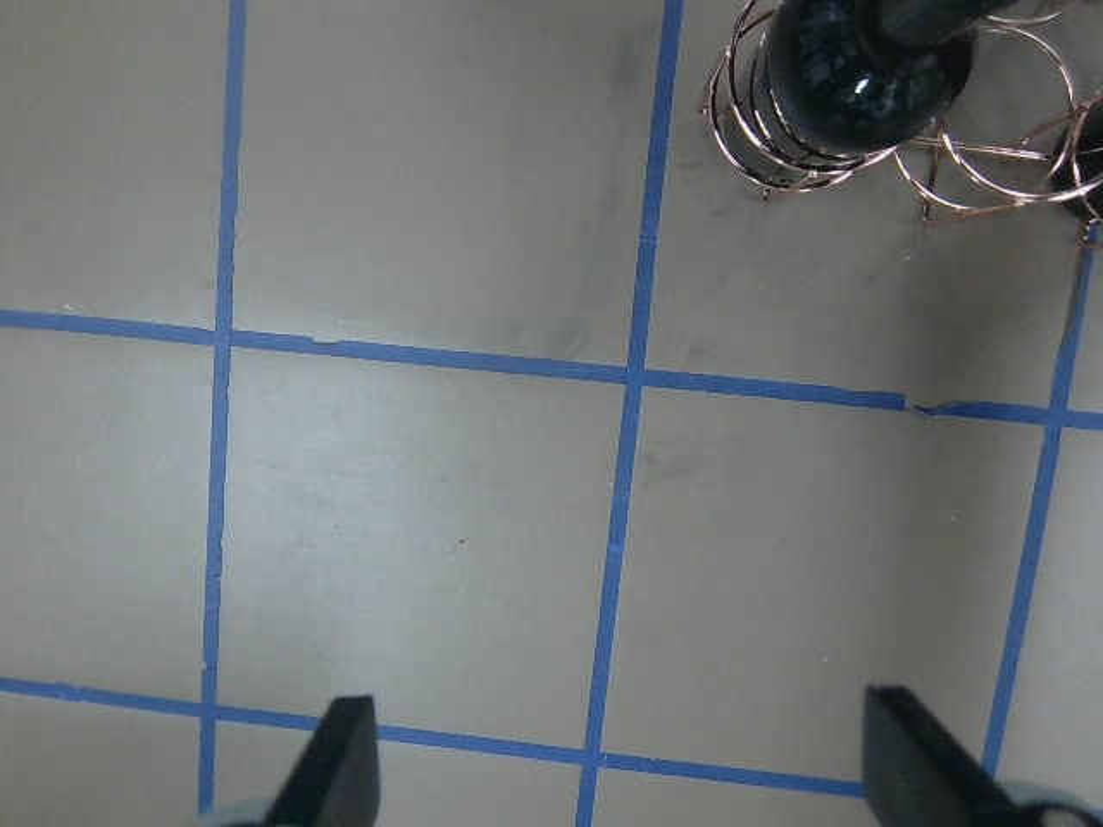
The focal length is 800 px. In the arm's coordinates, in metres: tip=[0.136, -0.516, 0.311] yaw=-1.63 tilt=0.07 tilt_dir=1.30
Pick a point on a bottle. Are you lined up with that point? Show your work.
Bottle: at (859, 73)
Where the gripper would land: (616, 471)
Gap right in the image ≈ 0.084 m
Gap up in the image ≈ 0.163 m
Image right, in the arm's axes = (cos(yaw), sin(yaw)) = (cos(-1.63), sin(-1.63)) = (-0.059, -0.998)
Image up, in the arm's axes = (-sin(yaw), cos(yaw)) = (0.998, -0.059)
Move = gap right × image right + gap up × image up = 0.084 × (-0.059, -0.998) + 0.163 × (0.998, -0.059) = (0.158, -0.093) m
Goal = tip + move = (0.136, -0.516) + (0.158, -0.093) = (0.294, -0.609) m
Length of the move = √(0.158² + (-0.093)²) = 0.183 m
Lined up (within 0.02 m)? 0.183 ≥ 0.02, so no
